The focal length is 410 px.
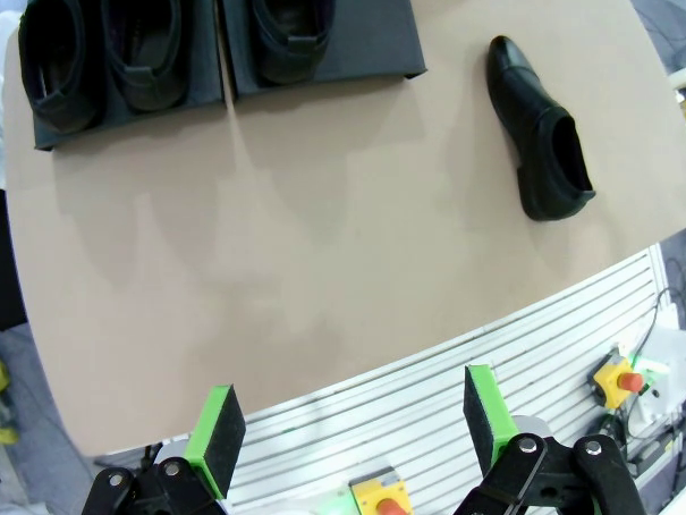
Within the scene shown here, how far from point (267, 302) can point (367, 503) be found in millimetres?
335

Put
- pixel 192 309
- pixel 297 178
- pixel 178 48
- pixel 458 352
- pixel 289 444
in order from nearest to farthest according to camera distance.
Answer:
pixel 178 48, pixel 192 309, pixel 297 178, pixel 289 444, pixel 458 352

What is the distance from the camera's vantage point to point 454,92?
1.669ft

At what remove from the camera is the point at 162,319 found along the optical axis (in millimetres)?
413

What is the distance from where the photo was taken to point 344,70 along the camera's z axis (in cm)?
41.3

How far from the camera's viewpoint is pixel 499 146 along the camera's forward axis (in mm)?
516

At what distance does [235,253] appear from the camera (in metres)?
0.435

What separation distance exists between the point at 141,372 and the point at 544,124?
542 mm

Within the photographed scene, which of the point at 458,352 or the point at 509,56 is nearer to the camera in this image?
the point at 509,56

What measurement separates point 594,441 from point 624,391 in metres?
0.730

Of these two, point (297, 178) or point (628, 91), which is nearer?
point (297, 178)

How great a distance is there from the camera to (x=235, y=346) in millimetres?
427

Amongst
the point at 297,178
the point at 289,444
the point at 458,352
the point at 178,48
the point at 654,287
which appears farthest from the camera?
the point at 654,287

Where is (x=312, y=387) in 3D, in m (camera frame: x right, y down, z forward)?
(-0.034, 0.144, 0.440)

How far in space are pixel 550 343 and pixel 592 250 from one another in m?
0.207

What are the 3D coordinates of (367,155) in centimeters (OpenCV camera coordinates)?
(2.9, -12.0, 47.5)

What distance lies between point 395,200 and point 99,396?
41.2 centimetres

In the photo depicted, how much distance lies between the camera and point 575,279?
1.730ft

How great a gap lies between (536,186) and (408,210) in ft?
0.539

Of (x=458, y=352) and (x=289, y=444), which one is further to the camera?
(x=458, y=352)

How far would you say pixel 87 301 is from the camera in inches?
15.55

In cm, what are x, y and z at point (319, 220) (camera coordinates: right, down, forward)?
(-2.6, -4.1, 45.7)

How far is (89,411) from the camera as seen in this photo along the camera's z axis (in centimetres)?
38.4
